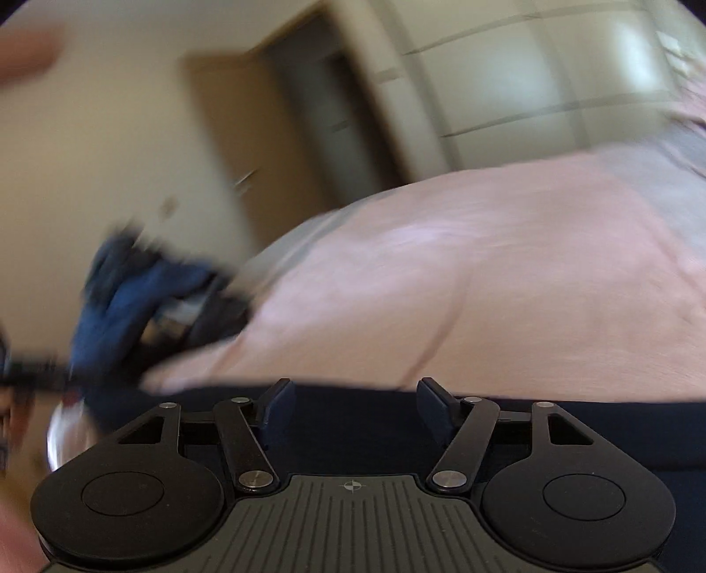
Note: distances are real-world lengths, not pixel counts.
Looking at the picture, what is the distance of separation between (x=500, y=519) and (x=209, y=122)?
249.5 cm

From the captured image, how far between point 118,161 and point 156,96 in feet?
1.88

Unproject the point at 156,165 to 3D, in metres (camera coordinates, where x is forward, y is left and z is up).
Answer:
(1.617, 1.244, 0.879)

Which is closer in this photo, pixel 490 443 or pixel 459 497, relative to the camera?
pixel 459 497

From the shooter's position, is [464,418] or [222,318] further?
[222,318]

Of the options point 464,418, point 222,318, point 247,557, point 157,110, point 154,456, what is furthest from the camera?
point 157,110

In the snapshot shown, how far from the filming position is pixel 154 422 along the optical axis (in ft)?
0.24

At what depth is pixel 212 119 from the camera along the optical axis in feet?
6.18

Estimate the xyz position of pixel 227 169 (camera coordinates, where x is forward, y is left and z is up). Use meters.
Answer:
(1.976, 0.889, 0.938)

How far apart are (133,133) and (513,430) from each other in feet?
7.51

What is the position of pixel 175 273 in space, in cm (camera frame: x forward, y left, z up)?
(60.5, 37.8, 7.1)

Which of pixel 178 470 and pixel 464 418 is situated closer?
pixel 178 470

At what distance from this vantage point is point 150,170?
1.58 meters

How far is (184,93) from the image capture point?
5.589 ft

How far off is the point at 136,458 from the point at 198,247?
2058 millimetres

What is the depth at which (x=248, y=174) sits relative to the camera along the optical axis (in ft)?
6.89

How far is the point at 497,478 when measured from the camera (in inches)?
2.17

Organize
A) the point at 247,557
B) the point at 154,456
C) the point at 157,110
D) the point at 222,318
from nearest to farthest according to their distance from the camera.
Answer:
the point at 247,557, the point at 154,456, the point at 222,318, the point at 157,110

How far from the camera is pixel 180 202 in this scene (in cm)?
175.0

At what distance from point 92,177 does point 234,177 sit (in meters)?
0.99

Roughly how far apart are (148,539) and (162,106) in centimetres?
244.4

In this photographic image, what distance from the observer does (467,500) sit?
5.1 cm

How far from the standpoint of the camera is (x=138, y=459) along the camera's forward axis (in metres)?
0.06
